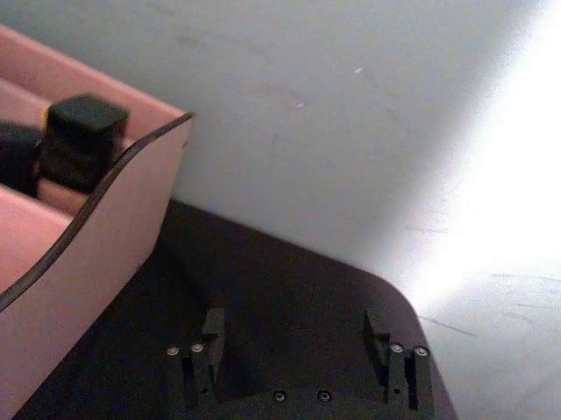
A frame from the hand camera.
<question>Depth to the surface at (400,159), please. Report lengths in millimetres. Format: JSON</question>
<answer>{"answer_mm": 365}</answer>
<question>Estimate the distance between the camera and the surface at (422,236). Report lengths in millimetres. Format: JSON</question>
<answer>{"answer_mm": 412}</answer>
<question>Given 350 mm, is the box wall @ (88,254) nearer the camera than that? Format: JSON</question>
<answer>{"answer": true}</answer>
<question>how far apart the surface at (422,236) and the box wall @ (88,254)
Report lengths in millimetres. Format: JSON</question>
<answer>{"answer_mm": 357}</answer>
<question>what is distance of the surface at (74,245) to the camera
Report lengths in millimetres. Format: JSON</question>
<answer>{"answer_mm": 161}</answer>
